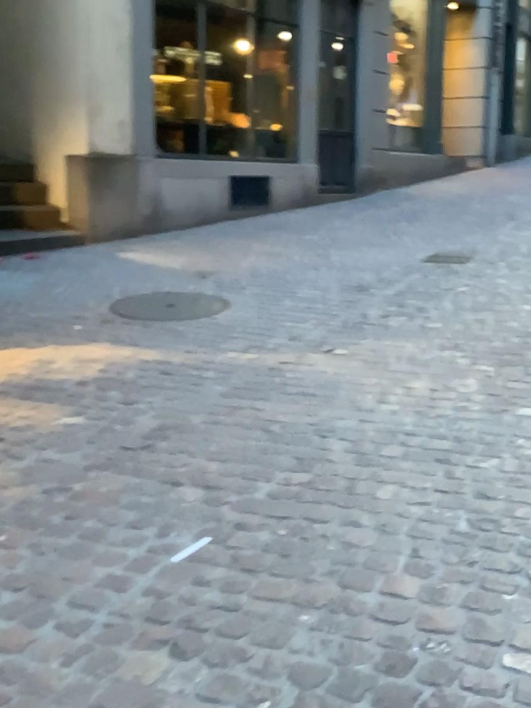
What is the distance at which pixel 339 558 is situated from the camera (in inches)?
99.0

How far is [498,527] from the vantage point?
8.62 ft

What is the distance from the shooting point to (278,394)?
3.90 meters

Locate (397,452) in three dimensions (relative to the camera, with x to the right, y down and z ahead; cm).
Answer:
(44, 33, 321)

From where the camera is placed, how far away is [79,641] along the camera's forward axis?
2.20 metres

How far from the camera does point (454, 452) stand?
3.17 meters

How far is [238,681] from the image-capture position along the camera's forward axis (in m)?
2.02

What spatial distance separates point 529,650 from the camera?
206 cm

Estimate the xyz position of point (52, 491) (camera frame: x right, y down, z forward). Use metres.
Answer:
(-0.66, 0.43, 3.04)

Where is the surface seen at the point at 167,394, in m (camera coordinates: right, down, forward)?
(-0.40, 0.17, 3.97)

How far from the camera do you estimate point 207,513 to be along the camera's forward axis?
9.26ft

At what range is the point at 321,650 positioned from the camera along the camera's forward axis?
6.93ft
